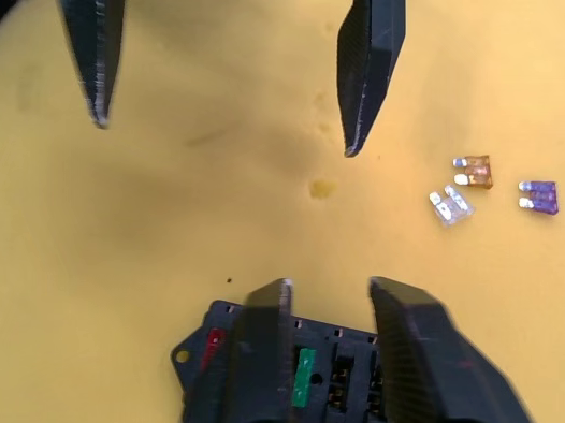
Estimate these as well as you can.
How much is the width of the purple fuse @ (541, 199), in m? About 0.018 metres
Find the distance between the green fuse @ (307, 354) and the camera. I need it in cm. About 15.1 centimetres
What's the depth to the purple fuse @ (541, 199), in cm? About 22.1 centimetres
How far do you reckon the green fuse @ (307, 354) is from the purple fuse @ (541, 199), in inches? About 6.2 inches
